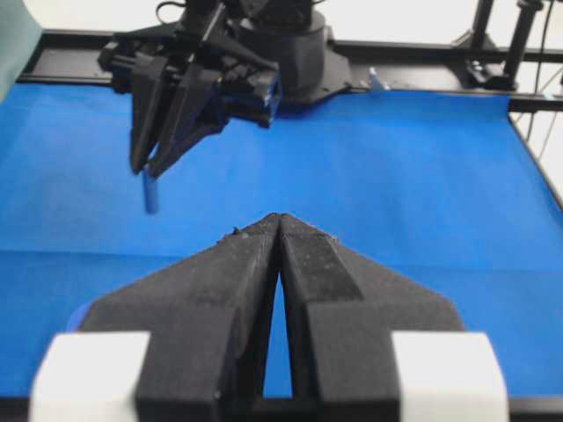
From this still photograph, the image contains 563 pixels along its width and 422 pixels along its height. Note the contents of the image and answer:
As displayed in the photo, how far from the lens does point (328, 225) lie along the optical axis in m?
0.566

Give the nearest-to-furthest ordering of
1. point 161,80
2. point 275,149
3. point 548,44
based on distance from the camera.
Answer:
point 161,80
point 275,149
point 548,44

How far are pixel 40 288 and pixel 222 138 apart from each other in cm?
29.1

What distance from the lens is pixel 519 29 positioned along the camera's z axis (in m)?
0.804

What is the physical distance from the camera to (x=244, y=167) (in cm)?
64.2

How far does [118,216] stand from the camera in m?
0.563

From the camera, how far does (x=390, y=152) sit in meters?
0.679

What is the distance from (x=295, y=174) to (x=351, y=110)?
0.549 ft

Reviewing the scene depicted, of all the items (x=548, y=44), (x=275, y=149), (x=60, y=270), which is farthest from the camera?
(x=548, y=44)

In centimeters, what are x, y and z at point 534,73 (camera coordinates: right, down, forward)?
(42.3, -21.6, 89.9)

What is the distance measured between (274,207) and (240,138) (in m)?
0.139

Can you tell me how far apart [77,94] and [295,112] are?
29.2cm

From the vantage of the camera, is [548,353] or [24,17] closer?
[548,353]

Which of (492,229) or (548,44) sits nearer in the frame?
(492,229)

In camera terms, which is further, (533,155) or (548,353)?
(533,155)

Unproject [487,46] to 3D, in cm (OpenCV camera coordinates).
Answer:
(35.0, -26.1, 90.4)

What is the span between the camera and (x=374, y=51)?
35.15 inches

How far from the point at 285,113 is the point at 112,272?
13.34 inches

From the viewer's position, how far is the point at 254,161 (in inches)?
25.63

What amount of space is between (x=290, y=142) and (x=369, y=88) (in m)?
0.170

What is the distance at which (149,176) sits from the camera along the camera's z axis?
379 mm

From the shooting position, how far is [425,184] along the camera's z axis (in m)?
0.633

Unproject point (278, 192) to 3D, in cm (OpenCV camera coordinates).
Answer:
(0.7, -1.6, 60.6)
